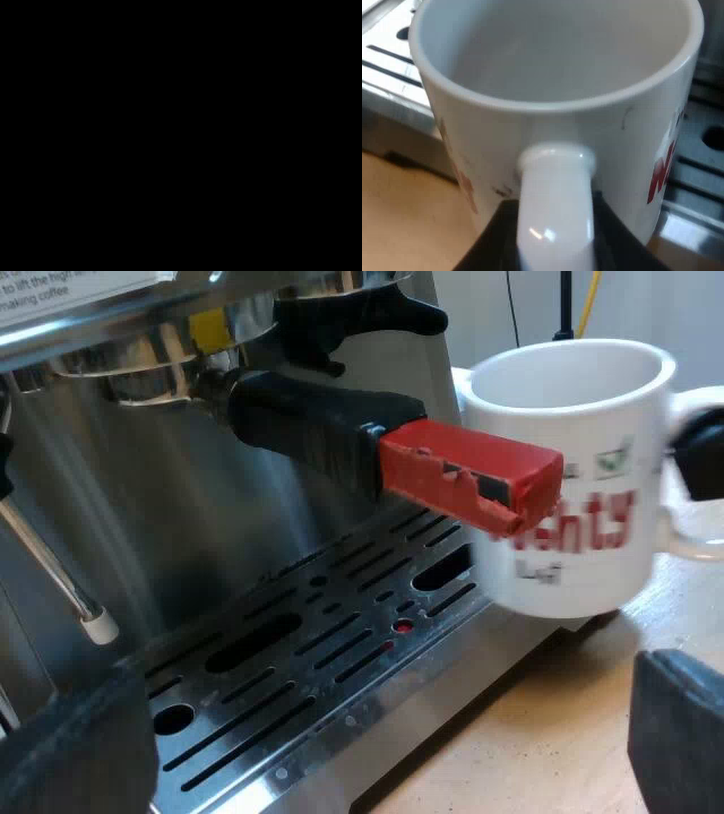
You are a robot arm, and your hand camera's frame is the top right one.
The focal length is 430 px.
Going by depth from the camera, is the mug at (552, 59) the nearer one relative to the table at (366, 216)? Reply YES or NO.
YES

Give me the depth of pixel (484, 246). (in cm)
About 8.2 cm from the camera.

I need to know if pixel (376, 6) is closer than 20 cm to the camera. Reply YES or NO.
NO

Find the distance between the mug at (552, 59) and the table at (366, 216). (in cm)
approx 18.3 cm

